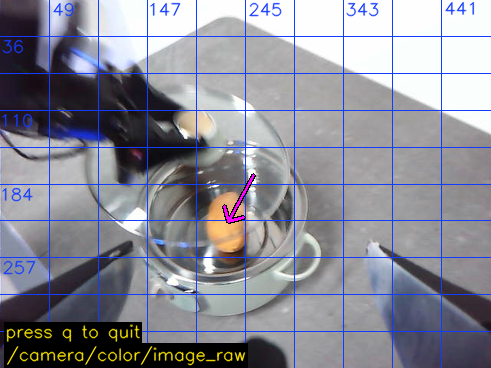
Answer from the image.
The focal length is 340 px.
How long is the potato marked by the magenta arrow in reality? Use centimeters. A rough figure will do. 9 cm
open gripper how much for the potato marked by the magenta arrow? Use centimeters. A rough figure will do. 6 cm
